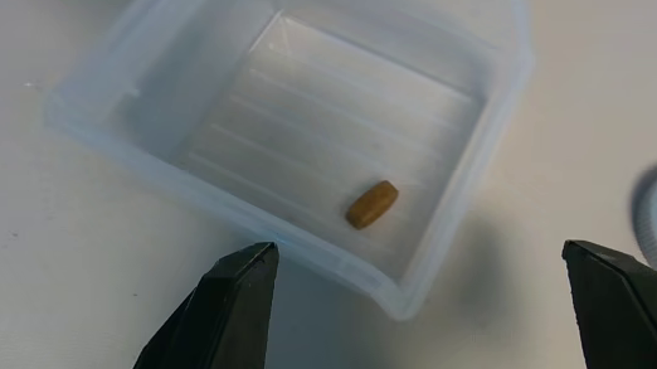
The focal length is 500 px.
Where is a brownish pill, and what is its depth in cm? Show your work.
Position in the image: (369, 208)
Opposite edges: (350, 224), (393, 187)
Size in pixels = √((393 - 350)² + (224 - 187)²) = 57 px
Physical size ≈ 2.0 cm
Distance = focal length × physical size / size in pixels = 500 × 2.0 / 57 = 17.5 cm
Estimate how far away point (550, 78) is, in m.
0.206
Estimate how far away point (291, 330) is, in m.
0.166
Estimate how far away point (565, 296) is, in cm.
17.4
